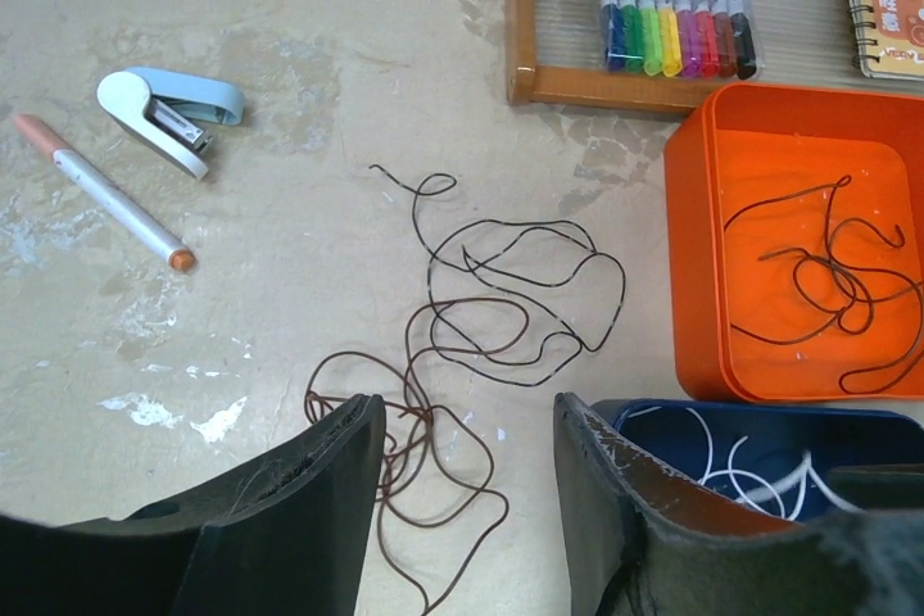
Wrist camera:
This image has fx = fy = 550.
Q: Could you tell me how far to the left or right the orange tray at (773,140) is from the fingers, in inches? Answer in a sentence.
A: The left-right offset of the orange tray at (773,140) with respect to the end effector is 7.9in right.
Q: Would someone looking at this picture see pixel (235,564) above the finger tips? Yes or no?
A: No.
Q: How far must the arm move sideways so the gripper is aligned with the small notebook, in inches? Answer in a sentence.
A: The left-right offset of the small notebook with respect to the end effector is 11.5in right.
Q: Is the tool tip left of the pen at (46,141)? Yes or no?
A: no
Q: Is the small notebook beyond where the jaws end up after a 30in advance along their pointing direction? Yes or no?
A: no
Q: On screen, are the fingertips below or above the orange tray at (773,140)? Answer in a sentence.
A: In the photo, the fingertips are below the orange tray at (773,140).
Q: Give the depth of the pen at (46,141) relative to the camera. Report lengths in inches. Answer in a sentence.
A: The camera depth at the pen at (46,141) is 11.9in.
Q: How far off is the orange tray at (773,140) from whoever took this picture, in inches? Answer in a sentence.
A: The estimated depth of the orange tray at (773,140) from the camera is 14.9in.
